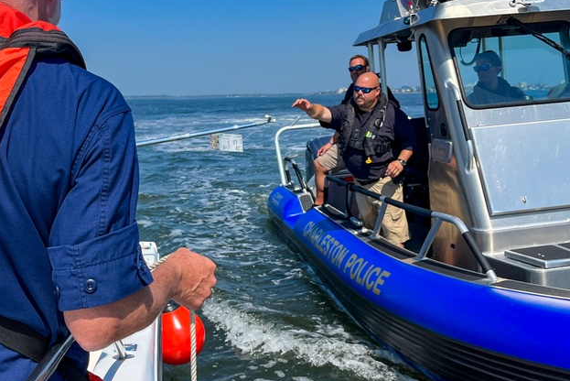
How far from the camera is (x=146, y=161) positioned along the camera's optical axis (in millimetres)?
20352

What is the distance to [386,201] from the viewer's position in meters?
5.67

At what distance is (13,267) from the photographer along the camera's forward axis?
1242 mm

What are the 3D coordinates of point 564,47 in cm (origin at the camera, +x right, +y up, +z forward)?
(247, 126, 553)

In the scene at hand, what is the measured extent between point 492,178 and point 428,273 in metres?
0.96

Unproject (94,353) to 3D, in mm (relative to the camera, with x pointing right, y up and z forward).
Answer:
(-1082, -925, 3586)

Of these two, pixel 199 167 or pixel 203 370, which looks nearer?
pixel 203 370

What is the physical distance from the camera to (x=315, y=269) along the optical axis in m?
7.84

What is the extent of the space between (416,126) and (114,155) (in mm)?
5806

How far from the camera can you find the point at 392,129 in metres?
6.31

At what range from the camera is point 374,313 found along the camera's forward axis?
18.4ft

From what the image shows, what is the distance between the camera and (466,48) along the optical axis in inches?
215

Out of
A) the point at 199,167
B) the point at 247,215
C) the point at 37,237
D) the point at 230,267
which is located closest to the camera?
the point at 37,237

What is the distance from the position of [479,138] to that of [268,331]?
2920 millimetres

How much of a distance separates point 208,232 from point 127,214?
966cm

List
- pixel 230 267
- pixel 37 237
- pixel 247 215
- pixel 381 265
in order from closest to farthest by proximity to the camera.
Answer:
pixel 37 237, pixel 381 265, pixel 230 267, pixel 247 215

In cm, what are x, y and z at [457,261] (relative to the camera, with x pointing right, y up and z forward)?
(149, -61, 551)

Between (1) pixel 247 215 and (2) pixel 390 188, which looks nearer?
(2) pixel 390 188

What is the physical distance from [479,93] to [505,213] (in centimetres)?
107

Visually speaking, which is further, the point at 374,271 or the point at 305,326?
the point at 305,326

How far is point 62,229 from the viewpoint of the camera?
120 centimetres

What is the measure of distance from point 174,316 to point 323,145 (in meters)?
5.01

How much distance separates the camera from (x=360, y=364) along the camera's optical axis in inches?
228
